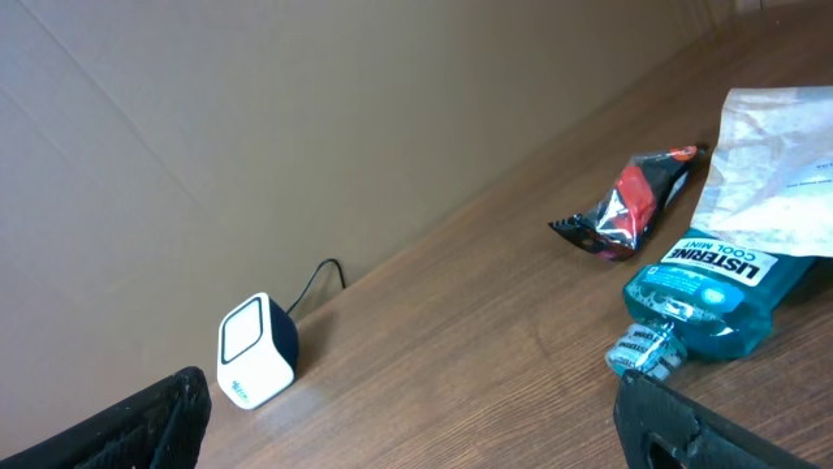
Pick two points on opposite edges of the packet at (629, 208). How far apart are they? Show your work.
Physical size ≈ 13.8 cm
Endpoints: (580, 248), (705, 147)
Size in pixels = √((705 - 580)² + (248 - 147)²) = 161 px
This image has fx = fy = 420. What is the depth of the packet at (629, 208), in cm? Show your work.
Depth = focal length · physical size / size in pixels = 420 · 13.8 / 161 = 36.0 cm
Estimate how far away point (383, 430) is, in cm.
36.4
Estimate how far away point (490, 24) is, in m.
0.556
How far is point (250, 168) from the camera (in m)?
0.586
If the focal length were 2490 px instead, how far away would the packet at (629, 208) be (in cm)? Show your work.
Depth = focal length · physical size / size in pixels = 2490 · 13.8 / 161 = 213.4 cm
